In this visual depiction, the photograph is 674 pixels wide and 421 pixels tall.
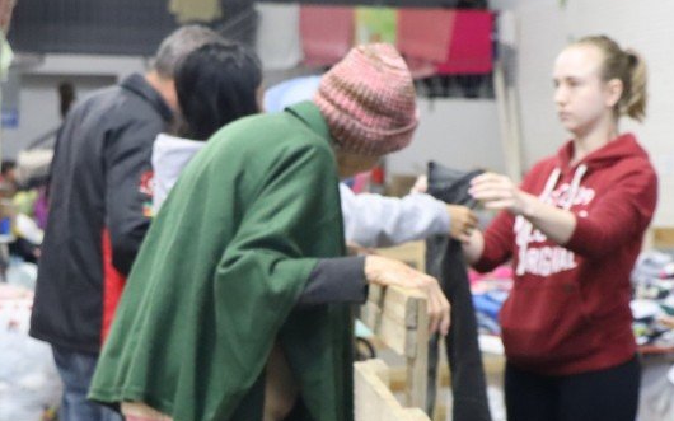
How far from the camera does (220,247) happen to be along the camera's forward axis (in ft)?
5.58

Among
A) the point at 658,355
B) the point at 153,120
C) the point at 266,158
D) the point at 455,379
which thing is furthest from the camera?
the point at 658,355

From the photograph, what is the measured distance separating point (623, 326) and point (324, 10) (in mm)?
9166

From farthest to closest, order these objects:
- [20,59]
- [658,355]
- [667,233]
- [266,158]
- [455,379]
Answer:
[20,59] → [667,233] → [658,355] → [455,379] → [266,158]

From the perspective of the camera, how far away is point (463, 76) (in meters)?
12.4

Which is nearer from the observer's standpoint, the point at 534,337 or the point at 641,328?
the point at 534,337

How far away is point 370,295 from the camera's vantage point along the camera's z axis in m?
1.87

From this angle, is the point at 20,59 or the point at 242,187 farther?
the point at 20,59

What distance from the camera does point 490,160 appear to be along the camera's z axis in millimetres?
12072

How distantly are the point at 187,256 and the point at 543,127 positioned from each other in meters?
9.79

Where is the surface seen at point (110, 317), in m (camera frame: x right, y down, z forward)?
(-0.48, 0.23, 2.60)

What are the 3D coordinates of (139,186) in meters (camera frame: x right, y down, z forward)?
(-0.40, -0.05, 2.51)

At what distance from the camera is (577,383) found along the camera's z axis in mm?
2488

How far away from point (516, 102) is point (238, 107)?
32.7ft

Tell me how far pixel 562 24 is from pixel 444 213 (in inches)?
349

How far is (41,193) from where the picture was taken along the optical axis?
8836 mm

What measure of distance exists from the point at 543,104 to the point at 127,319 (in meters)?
9.71

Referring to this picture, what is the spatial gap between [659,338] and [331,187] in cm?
219

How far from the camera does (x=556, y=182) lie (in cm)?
266

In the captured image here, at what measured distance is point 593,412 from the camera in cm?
248

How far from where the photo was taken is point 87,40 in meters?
13.0

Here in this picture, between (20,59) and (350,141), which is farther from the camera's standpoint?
(20,59)

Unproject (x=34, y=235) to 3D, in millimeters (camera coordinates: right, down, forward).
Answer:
(-1919, 163, 7881)
